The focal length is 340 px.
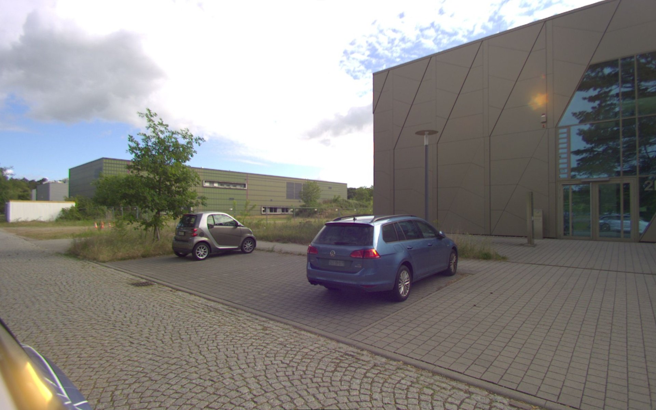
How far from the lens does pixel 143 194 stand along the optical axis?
505 inches

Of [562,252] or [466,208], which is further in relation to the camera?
[466,208]

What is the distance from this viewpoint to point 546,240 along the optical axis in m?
14.5

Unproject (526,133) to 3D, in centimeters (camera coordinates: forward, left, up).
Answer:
(1609, -961, 321)

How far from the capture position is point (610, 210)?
1404 cm

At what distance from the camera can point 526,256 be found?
1072 centimetres

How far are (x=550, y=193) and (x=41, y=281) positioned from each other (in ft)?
60.6

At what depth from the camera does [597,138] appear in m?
33.7

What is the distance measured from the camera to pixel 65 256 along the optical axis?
1294 cm

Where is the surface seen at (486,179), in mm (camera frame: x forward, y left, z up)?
(17157, -8250, 1209)

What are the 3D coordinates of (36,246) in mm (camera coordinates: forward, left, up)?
(16602, 13974, -2004)

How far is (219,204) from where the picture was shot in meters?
73.7

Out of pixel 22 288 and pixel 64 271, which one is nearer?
pixel 22 288

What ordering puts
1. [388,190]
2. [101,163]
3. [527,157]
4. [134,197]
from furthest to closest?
1. [101,163]
2. [388,190]
3. [527,157]
4. [134,197]

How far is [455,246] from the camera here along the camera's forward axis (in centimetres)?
787

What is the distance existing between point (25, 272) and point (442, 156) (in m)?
17.9

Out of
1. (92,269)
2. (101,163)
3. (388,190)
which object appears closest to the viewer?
(92,269)

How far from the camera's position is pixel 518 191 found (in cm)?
1623

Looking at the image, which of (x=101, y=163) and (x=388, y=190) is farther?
(x=101, y=163)

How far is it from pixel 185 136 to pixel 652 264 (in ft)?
51.1

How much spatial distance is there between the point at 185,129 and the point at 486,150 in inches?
562

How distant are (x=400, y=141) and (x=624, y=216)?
10878 millimetres

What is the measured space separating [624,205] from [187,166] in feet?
60.1
